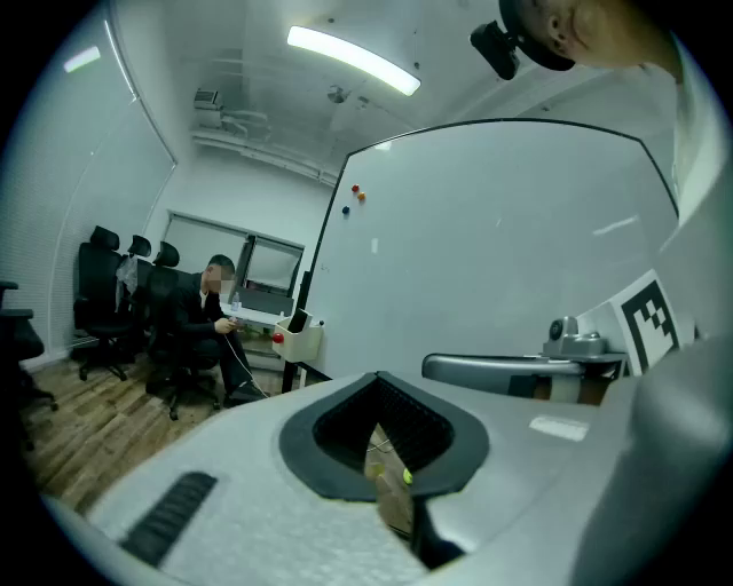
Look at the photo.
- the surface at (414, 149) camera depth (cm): 46.7
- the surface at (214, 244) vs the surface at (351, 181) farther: surface at (214, 244)
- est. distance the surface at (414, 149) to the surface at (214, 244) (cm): 268.8
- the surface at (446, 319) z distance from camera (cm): 33.4
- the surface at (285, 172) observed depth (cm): 217.8
